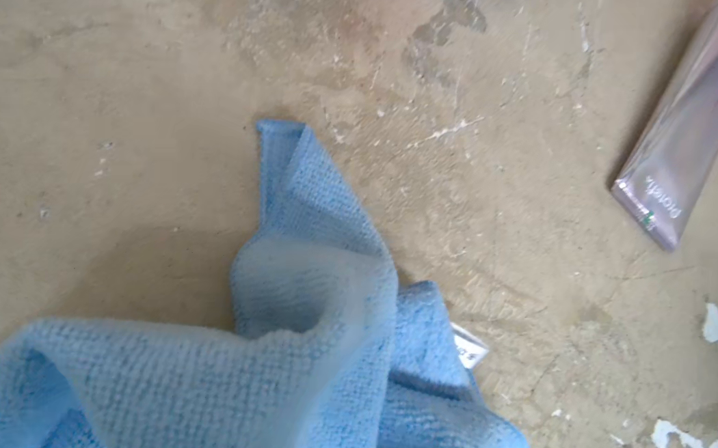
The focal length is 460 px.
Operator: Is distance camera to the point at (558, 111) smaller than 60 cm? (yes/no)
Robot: yes
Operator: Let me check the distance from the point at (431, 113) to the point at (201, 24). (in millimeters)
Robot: 102 mm
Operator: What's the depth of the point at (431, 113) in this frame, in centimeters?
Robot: 21.2 cm
